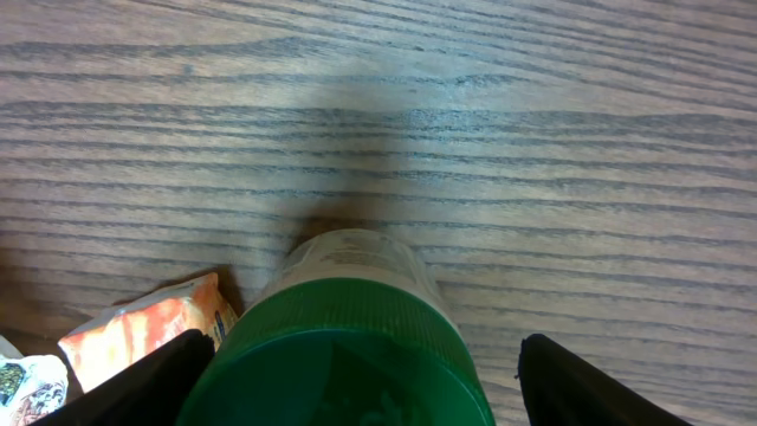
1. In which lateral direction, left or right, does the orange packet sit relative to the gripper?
left
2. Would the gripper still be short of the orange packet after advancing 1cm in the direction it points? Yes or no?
yes
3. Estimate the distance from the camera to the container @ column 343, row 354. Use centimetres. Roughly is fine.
7cm
